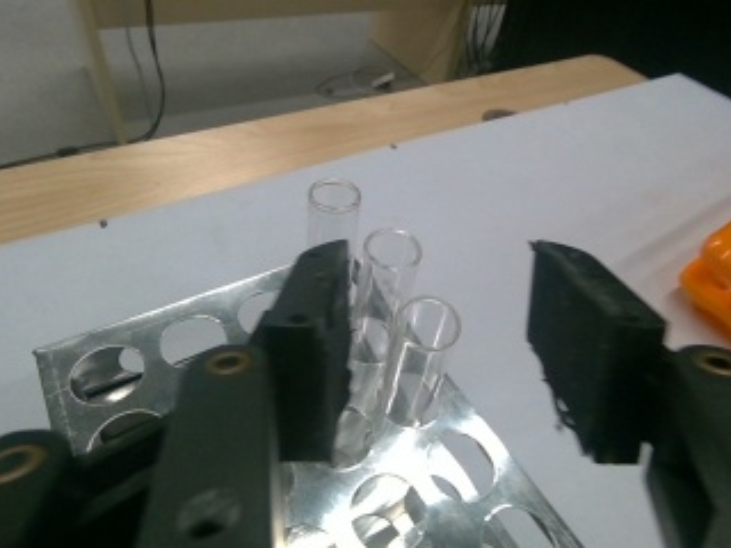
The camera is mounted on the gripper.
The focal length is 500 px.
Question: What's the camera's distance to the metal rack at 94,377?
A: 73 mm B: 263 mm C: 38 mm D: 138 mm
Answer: D

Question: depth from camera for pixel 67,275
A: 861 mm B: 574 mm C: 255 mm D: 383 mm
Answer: C

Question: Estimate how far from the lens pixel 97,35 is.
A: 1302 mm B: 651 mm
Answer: A

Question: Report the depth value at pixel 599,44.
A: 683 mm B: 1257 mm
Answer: B

